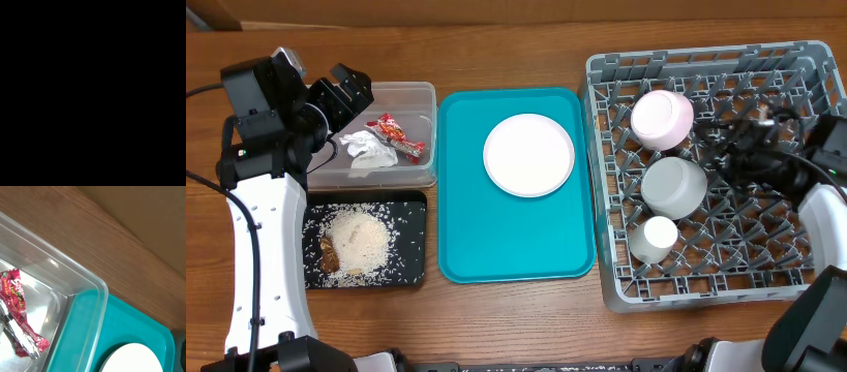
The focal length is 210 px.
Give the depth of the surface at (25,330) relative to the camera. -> 281 mm
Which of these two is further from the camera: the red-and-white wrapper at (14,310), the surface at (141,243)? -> the surface at (141,243)
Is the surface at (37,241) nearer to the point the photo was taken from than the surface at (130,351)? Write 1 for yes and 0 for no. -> 1
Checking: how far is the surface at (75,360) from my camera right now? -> 276 mm
